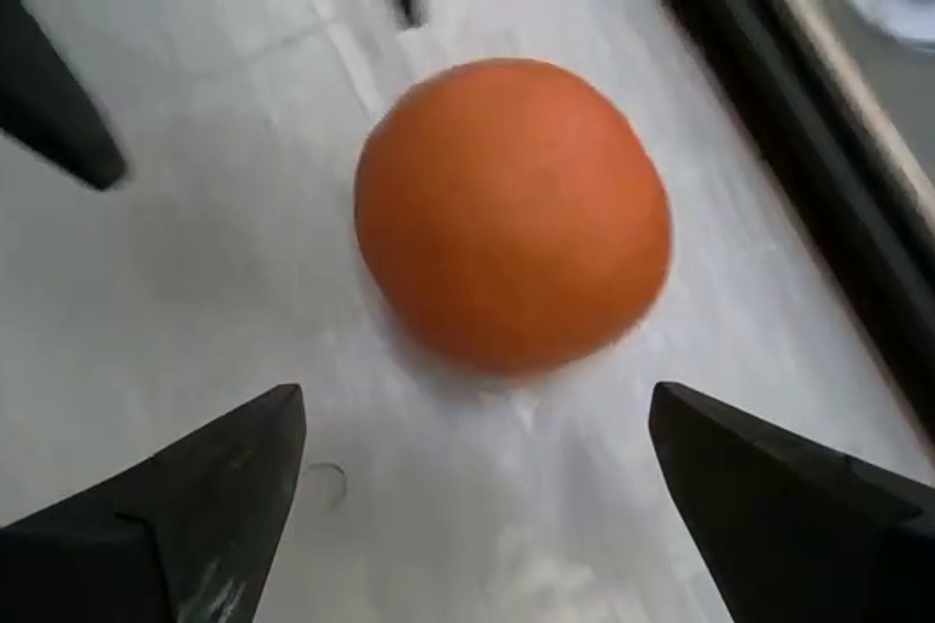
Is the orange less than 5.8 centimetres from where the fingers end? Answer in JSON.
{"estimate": true}
